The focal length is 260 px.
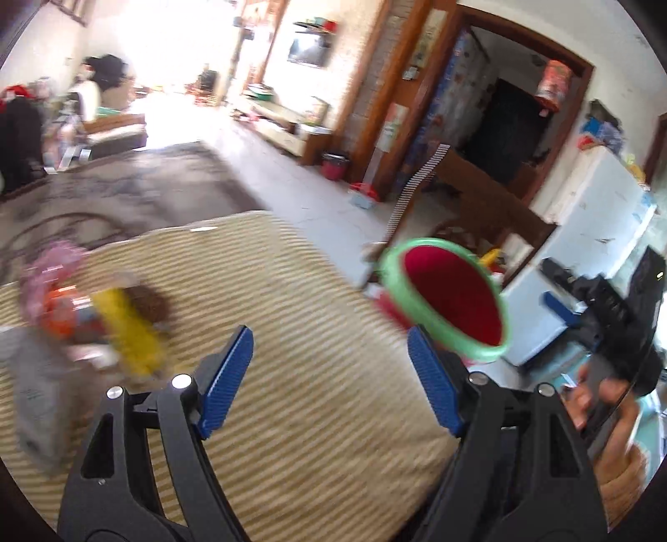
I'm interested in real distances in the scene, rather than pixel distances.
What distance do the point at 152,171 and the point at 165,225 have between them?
0.703ft

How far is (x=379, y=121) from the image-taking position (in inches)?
83.82

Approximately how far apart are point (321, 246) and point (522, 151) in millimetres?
3427

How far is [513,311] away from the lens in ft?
4.164

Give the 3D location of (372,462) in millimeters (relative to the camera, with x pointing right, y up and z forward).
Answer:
(39, -194, 191)

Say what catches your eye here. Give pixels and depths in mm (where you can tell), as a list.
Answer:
- grey wrapper (36,400)
- striped cloth (300,300): 319 mm

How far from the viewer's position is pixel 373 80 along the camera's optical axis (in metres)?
1.981

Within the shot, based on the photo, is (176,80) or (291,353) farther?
(176,80)

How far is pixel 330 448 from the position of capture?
19.4cm

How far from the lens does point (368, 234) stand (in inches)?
76.51

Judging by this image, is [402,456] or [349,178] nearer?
[402,456]

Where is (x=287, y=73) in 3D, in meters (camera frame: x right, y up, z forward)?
(-0.619, 2.593, 2.793)

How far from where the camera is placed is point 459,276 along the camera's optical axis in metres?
0.461

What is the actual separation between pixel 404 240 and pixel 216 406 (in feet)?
6.847

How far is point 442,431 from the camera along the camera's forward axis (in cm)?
22.8

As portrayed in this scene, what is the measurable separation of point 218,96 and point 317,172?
3.192 m

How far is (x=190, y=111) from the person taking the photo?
3.196 metres

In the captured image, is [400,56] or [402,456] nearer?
[402,456]
